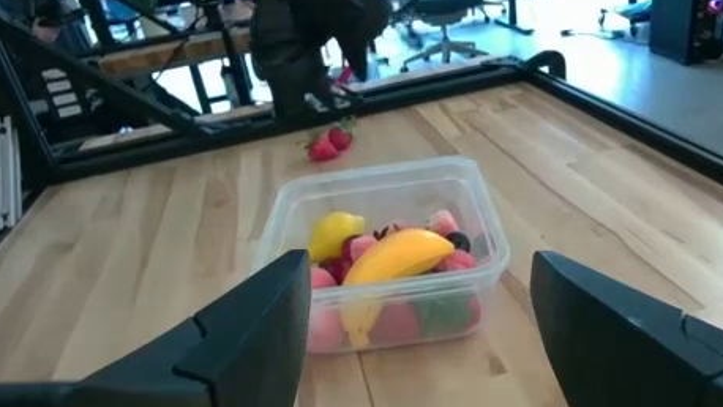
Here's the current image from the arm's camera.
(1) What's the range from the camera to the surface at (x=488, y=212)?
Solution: ~34.7 centimeters.
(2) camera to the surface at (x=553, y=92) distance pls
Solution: ~72.6 centimeters.
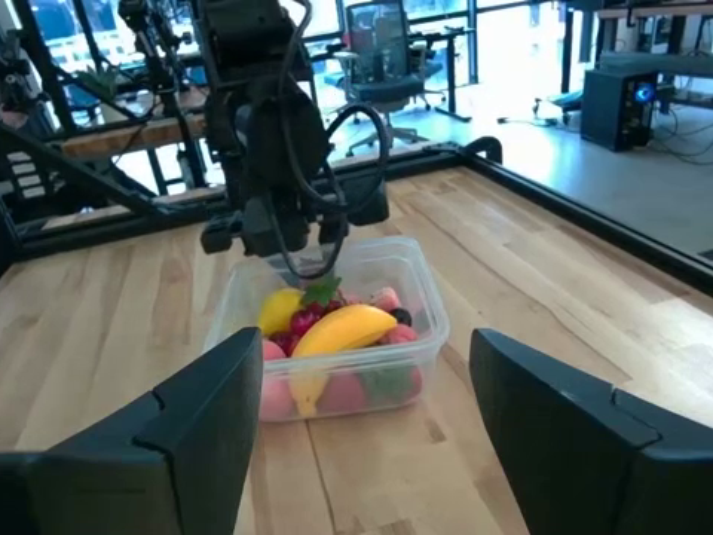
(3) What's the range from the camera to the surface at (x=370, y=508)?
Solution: ~27.9 centimeters.
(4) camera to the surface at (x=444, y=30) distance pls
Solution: ~358.2 centimeters.
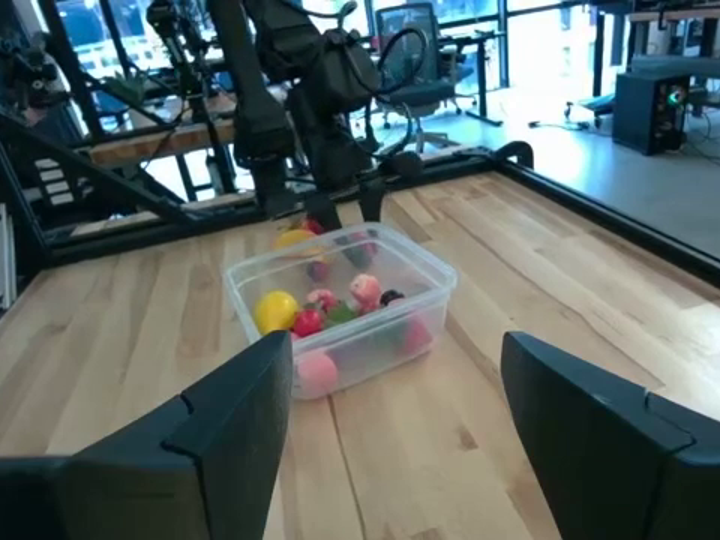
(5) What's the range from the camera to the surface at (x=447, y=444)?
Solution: ~32.0 centimeters.
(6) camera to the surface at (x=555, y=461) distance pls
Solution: ~8.5 centimeters.
